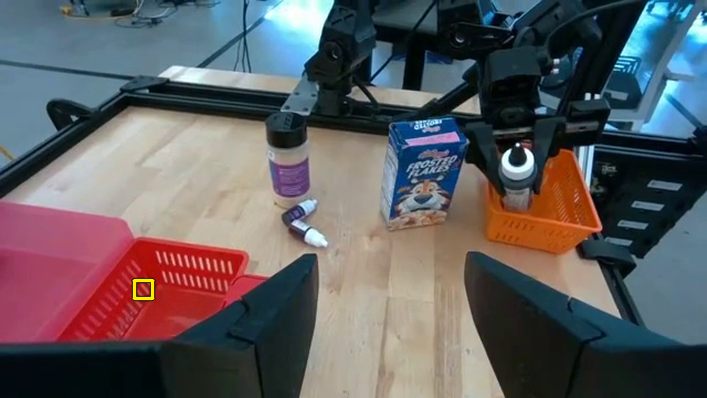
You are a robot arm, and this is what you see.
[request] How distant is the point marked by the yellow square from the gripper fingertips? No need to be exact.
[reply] Close to 12 in.
